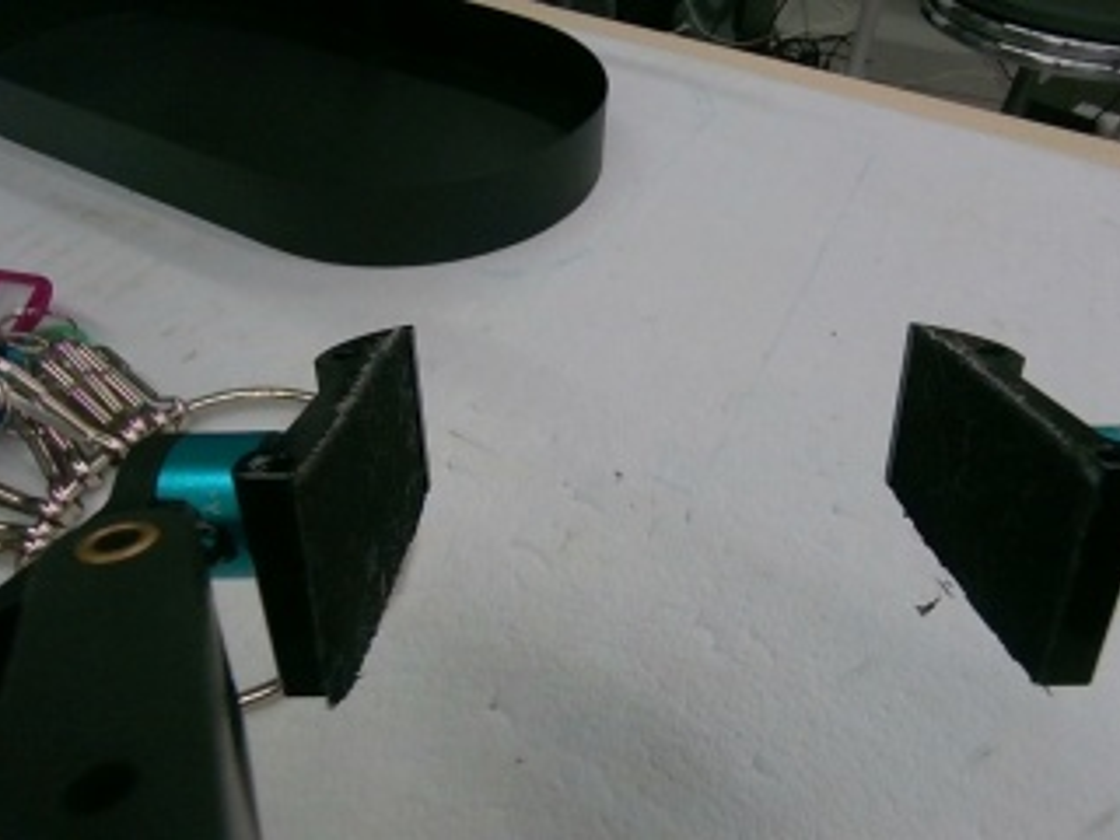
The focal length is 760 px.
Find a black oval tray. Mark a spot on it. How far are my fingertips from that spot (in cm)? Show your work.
Where the fingertips would meet: at (657, 477), depth ≈ 11.2 cm
Black oval tray: at (369, 131), depth ≈ 31.1 cm
Forward = object depth − fingertip depth = 31.1 − 11.2 = 19.9 cm
Right of the fingertips ≈ -10.2 cm
Down from the fingertips ≈ -12.8 cm
Distance = √(forward² + right² + down²) = √(19.9² + (-10.2)² + (-12.8)²) = 25.8 cm
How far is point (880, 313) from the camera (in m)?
0.242
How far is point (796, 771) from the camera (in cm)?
14.2
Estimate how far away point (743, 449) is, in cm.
19.8
